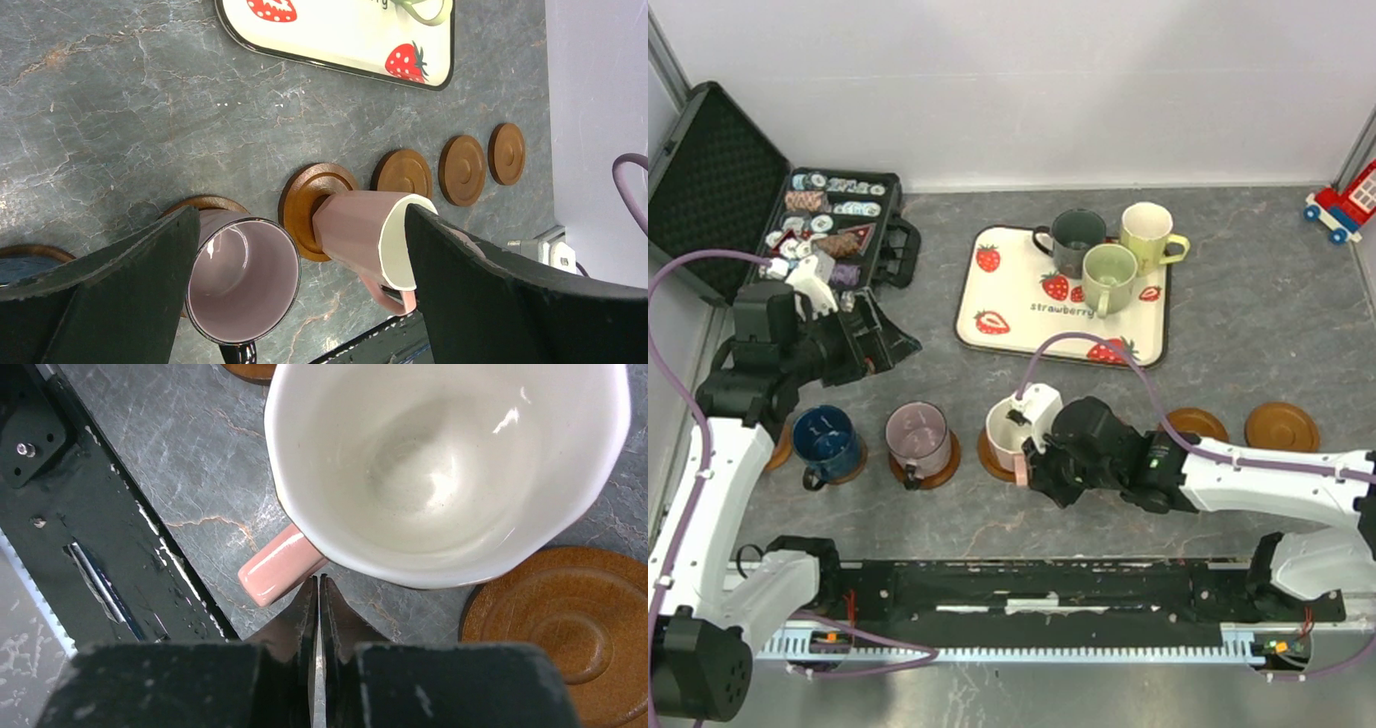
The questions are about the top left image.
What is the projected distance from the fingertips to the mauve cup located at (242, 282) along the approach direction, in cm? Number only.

4.5

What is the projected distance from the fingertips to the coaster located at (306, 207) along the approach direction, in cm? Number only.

12.7

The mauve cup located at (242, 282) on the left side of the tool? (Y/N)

Y.

